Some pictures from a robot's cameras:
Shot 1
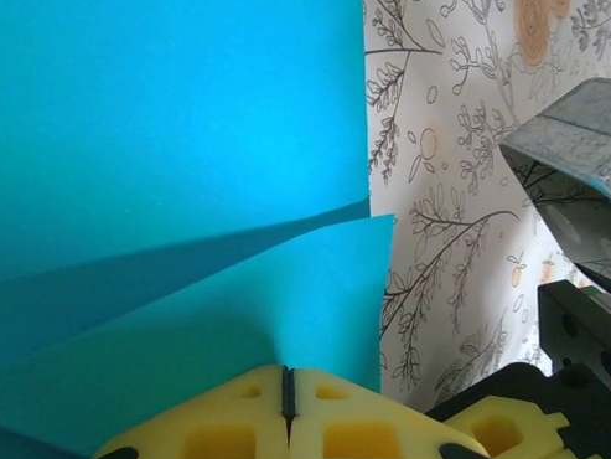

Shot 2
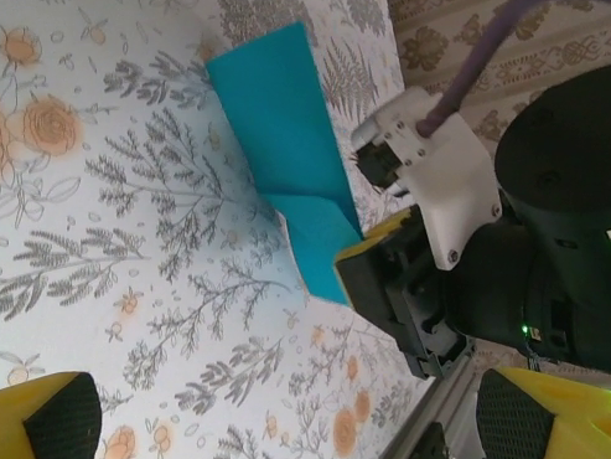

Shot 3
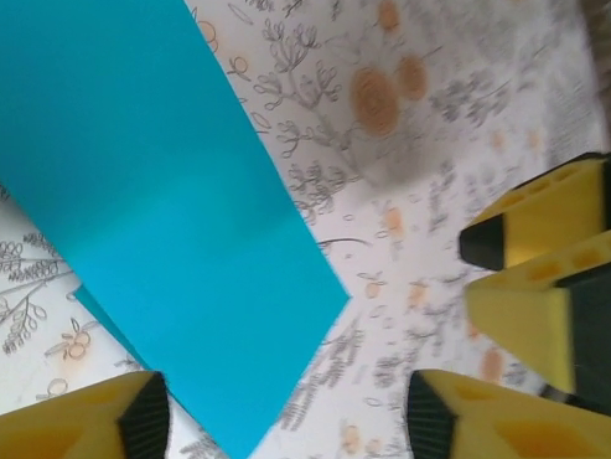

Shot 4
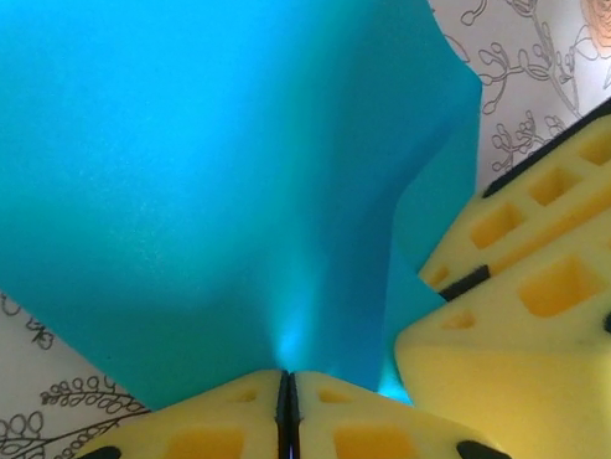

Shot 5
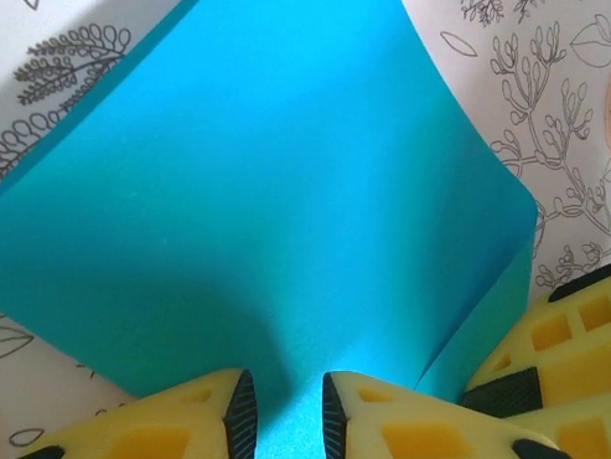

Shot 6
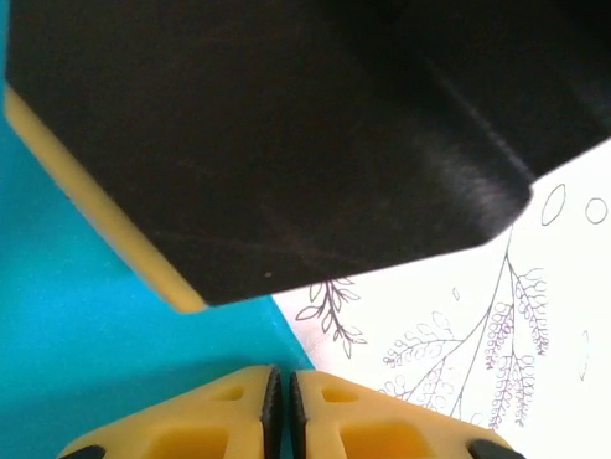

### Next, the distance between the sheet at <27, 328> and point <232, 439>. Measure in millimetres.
48

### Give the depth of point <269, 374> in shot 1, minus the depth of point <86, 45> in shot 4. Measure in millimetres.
23

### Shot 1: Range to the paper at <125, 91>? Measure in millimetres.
67

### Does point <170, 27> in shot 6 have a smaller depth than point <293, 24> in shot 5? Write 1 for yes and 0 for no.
1

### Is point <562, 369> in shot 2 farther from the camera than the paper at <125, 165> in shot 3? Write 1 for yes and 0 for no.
1

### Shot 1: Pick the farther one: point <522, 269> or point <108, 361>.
point <522, 269>

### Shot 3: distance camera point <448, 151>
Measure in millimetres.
315

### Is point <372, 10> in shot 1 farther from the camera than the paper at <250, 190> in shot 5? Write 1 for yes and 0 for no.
1

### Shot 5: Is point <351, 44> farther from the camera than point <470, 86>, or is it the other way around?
point <470, 86>

